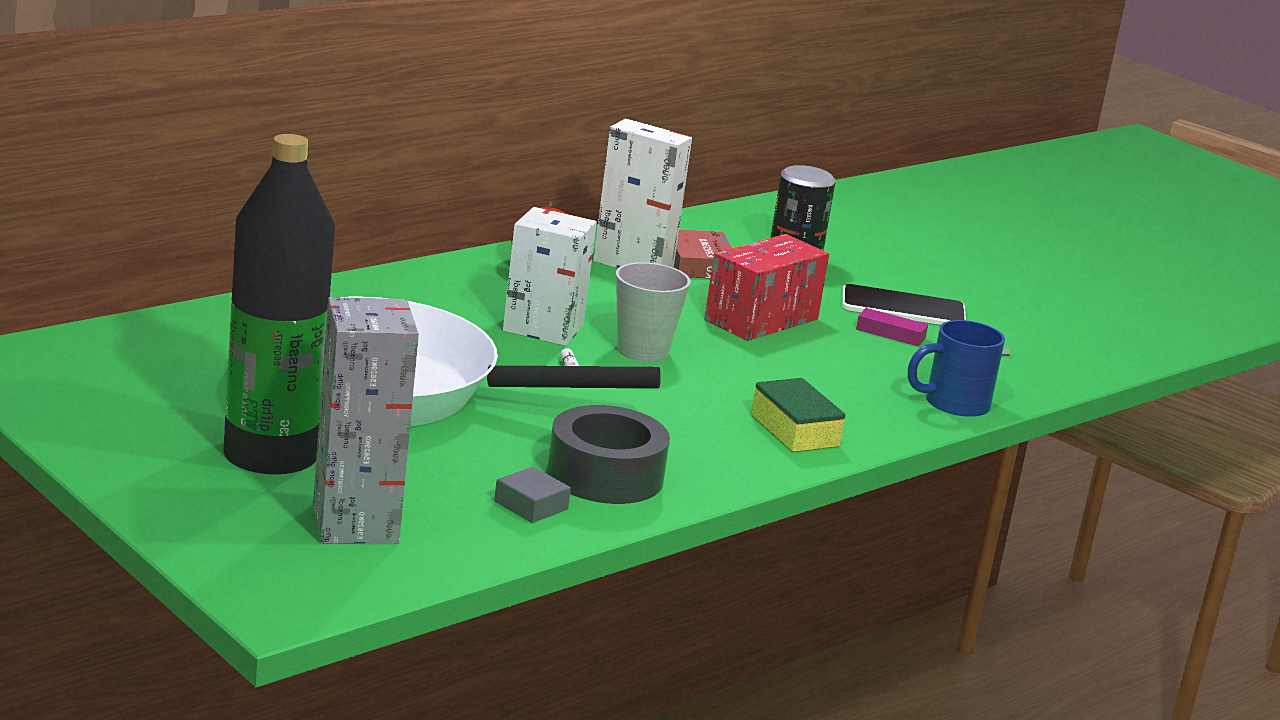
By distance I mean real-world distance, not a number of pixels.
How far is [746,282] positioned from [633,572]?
0.845 meters

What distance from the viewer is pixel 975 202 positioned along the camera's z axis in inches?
117.43

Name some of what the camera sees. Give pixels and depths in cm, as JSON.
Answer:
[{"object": "box", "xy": [766, 286], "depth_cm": 243.7}, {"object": "can", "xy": [804, 204], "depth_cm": 260.4}]

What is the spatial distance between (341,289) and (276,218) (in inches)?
19.99

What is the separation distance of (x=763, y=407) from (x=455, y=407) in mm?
317

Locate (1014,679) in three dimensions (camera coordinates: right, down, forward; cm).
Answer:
(60.6, 51.7, 356.0)

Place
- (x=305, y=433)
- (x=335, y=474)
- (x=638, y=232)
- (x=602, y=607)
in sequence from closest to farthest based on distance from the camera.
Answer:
1. (x=335, y=474)
2. (x=305, y=433)
3. (x=638, y=232)
4. (x=602, y=607)

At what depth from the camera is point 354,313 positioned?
1.877 m

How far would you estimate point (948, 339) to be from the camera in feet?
7.609

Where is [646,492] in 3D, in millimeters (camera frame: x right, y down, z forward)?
(6, 125, 2072)

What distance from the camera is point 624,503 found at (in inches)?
81.21

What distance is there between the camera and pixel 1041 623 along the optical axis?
12.263 feet

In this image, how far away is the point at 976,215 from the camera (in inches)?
115.54

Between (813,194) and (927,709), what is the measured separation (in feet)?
3.779

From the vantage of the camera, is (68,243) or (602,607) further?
(602,607)

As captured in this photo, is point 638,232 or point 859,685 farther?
point 859,685

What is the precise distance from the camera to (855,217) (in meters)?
2.867

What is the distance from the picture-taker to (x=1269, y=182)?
127.29 inches
